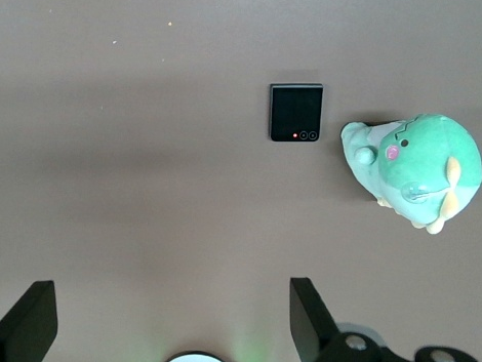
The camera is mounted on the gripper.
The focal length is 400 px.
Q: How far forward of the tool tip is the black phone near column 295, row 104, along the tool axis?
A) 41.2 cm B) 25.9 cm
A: A) 41.2 cm
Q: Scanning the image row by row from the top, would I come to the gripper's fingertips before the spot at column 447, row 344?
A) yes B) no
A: A) yes
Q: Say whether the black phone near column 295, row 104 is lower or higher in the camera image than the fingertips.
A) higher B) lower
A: A) higher
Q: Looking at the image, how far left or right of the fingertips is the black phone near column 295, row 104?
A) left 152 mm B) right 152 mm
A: B) right 152 mm
